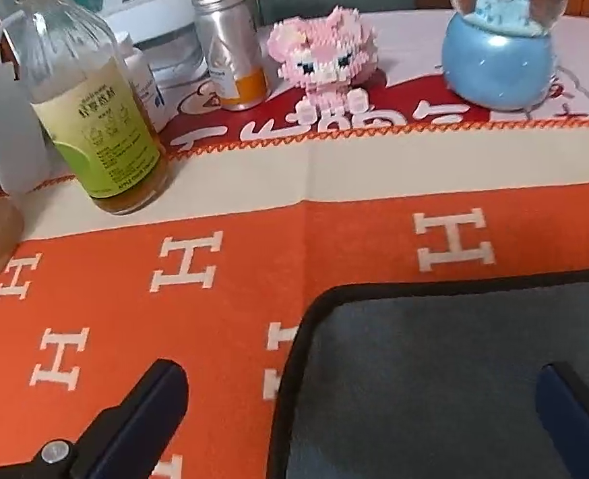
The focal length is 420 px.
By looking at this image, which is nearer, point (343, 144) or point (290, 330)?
point (290, 330)

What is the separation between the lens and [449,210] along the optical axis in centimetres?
26.0

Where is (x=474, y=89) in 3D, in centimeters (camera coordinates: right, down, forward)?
(14.6, -12.7, 30.7)

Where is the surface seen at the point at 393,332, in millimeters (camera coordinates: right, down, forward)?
(51, 49, 209)

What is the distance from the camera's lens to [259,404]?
0.207m

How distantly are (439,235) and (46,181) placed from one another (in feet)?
1.255

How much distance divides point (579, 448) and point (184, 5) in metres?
0.429

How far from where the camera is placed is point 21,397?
0.234 metres

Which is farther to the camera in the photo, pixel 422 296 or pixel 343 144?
pixel 343 144

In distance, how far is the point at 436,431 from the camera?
6.79 inches

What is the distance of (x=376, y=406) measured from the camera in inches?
7.35

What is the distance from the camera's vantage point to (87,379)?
234 mm

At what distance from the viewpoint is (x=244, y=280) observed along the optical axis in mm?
257

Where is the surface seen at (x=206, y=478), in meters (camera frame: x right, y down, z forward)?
(-0.050, 0.122, 0.187)

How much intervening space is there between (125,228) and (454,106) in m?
0.292

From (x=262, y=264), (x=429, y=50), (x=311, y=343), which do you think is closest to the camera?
(x=311, y=343)

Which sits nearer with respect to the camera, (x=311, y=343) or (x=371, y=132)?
(x=311, y=343)

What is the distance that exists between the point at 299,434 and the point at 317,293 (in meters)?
0.085

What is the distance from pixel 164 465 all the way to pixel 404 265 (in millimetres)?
181

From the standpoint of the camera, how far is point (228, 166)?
0.327m

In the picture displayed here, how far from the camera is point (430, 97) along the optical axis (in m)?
0.342

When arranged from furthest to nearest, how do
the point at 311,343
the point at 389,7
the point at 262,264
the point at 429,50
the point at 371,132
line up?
the point at 389,7 > the point at 429,50 > the point at 371,132 > the point at 262,264 > the point at 311,343

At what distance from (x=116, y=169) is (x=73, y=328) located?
0.117 meters
